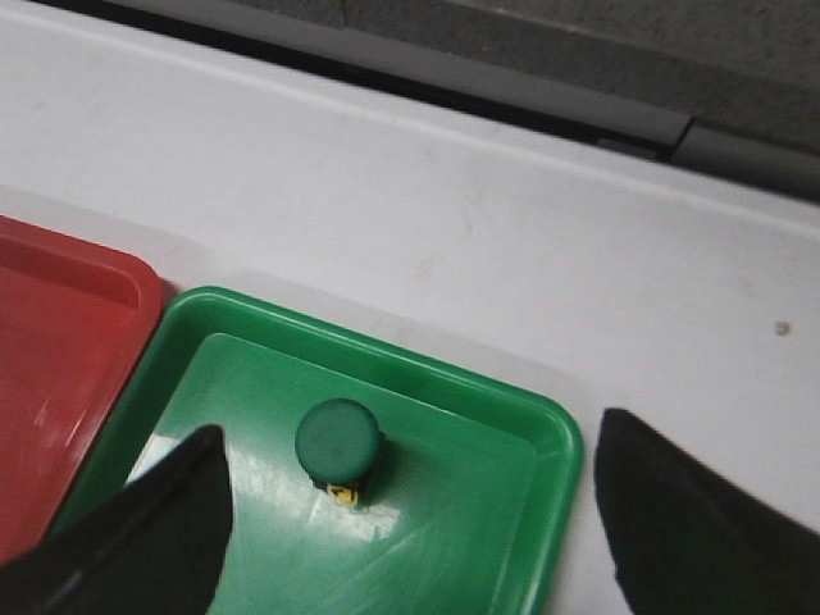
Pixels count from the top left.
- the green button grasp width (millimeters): 37
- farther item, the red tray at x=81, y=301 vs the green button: red tray
